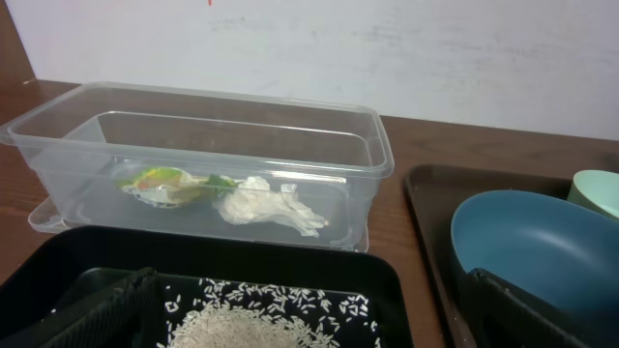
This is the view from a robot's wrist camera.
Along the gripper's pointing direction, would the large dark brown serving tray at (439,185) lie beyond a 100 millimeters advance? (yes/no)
Yes
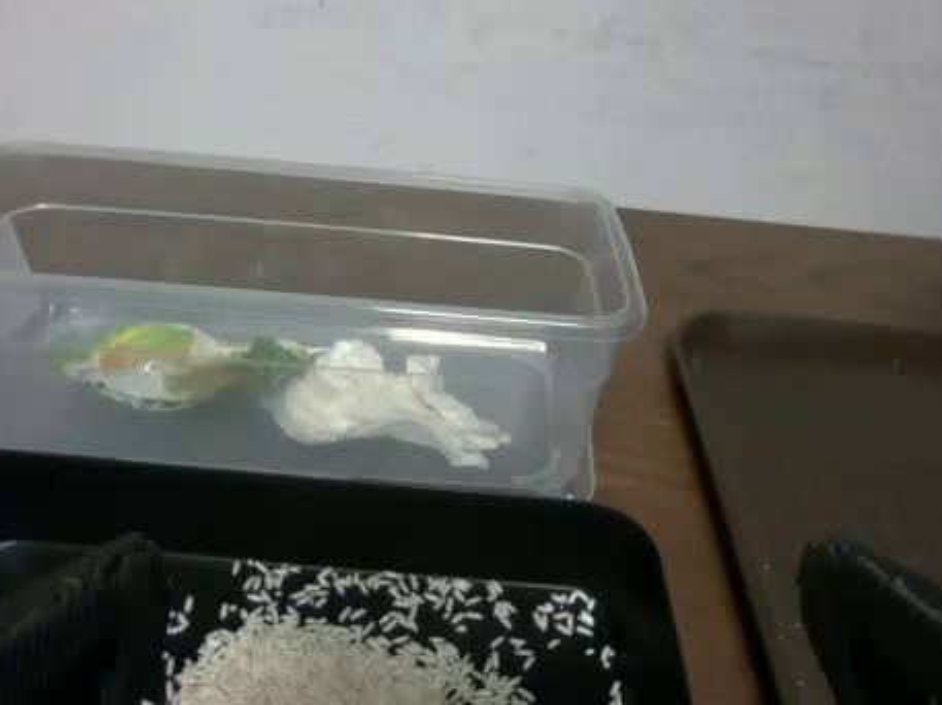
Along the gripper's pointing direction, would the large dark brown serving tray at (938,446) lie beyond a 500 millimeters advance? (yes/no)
No
